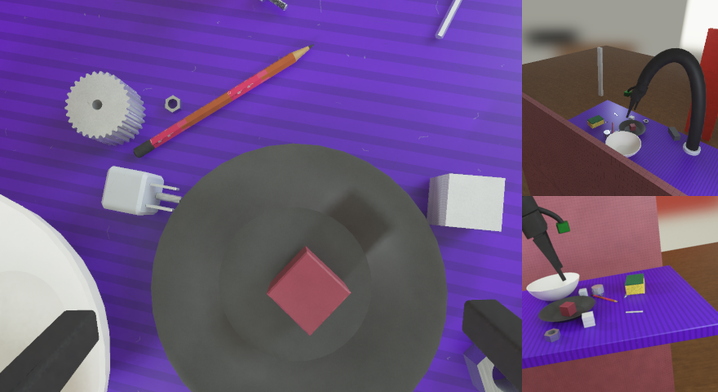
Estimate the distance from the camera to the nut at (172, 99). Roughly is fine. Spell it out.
two hundred thirty-five millimetres
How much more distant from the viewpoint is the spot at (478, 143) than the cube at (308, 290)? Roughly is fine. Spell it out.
twenty-nine millimetres
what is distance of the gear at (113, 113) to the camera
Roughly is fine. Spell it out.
two hundred seventeen millimetres
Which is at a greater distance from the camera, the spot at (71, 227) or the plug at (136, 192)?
the spot at (71, 227)
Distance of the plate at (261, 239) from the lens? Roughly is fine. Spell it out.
two hundred twenty-five millimetres
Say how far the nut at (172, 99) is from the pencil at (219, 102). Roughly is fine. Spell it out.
thirty-two millimetres
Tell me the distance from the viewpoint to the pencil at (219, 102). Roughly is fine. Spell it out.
two hundred twenty-eight millimetres
